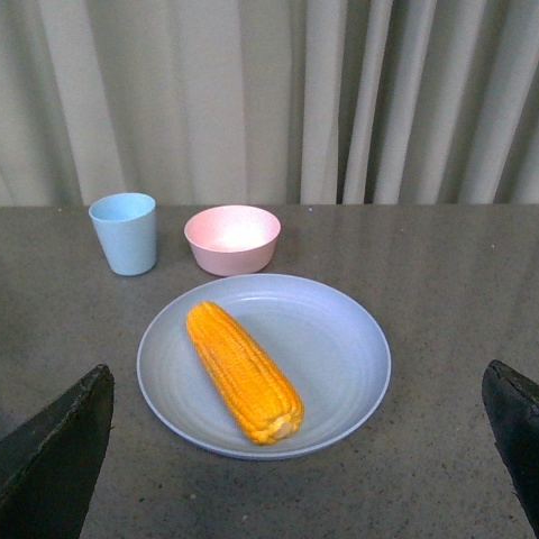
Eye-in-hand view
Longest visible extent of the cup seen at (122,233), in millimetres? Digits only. 105
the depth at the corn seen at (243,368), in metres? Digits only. 0.356
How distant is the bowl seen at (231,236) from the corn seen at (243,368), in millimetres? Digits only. 288
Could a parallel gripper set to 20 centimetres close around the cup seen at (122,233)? yes
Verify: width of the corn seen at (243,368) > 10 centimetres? no
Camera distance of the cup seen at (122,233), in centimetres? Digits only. 51.2
